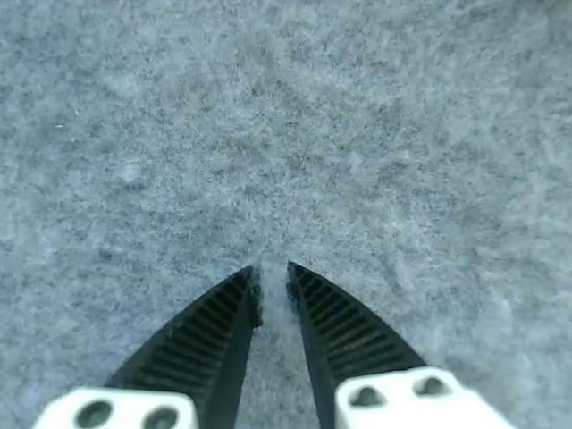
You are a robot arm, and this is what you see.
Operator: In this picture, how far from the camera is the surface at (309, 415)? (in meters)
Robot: 0.128 meters
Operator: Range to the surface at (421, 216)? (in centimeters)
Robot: 12.9 centimeters
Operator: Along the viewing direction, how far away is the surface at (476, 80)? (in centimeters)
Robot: 13.0 centimeters
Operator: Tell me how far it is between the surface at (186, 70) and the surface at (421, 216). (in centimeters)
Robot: 9.1 centimeters
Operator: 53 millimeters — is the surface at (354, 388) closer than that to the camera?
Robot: no
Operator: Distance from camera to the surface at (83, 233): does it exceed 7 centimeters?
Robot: yes
